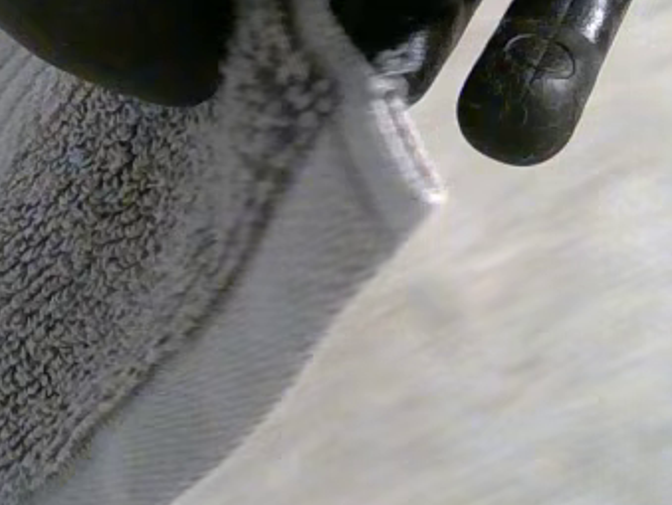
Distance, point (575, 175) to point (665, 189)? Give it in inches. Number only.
2.7
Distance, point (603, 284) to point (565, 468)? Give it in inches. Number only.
5.2
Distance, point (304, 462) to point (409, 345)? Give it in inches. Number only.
4.2
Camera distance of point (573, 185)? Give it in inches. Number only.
23.3
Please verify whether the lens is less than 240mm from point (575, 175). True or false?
False.
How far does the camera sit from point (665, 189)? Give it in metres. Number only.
0.600
